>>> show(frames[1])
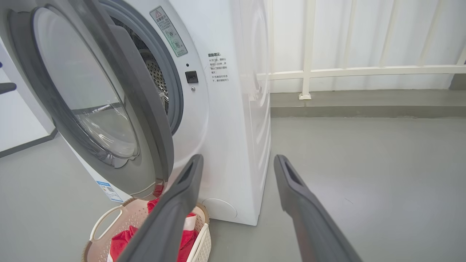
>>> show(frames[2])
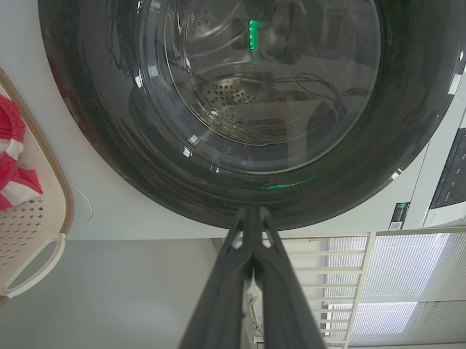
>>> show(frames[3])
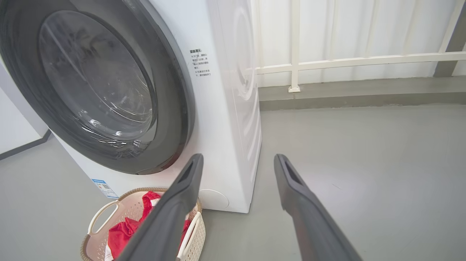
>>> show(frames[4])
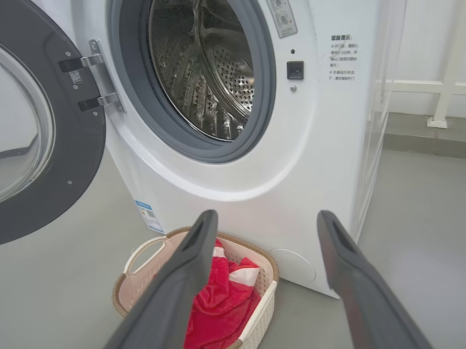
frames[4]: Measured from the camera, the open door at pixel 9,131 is 18.2 inches away.
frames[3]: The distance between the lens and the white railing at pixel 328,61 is 44.9 inches.
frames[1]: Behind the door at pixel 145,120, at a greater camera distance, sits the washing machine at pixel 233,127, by 5.4 inches.
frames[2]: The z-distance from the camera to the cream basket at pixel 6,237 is 16.6 inches.
